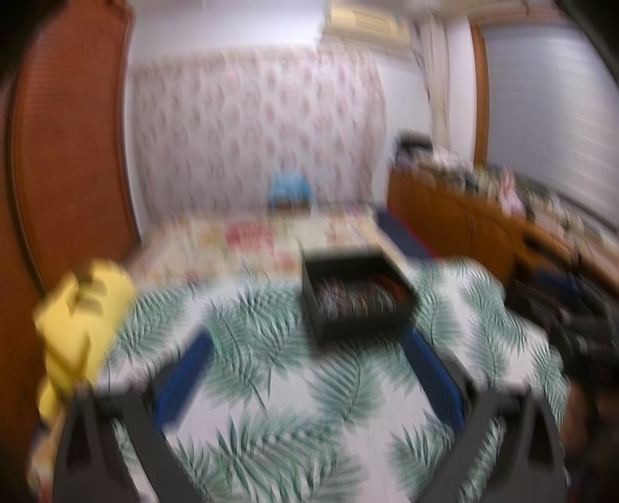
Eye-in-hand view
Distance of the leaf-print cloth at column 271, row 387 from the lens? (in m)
0.2 m
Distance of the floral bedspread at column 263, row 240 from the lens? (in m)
1.2 m
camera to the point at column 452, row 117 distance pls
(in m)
1.6 m
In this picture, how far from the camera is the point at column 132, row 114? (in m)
1.4 m
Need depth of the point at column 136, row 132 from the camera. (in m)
1.5 m
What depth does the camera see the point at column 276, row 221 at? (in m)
1.4 m
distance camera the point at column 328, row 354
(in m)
0.3 m
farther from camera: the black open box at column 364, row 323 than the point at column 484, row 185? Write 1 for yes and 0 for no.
0
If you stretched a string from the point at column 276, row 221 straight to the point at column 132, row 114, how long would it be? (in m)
1.8 m
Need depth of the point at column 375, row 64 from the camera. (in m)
1.6 m
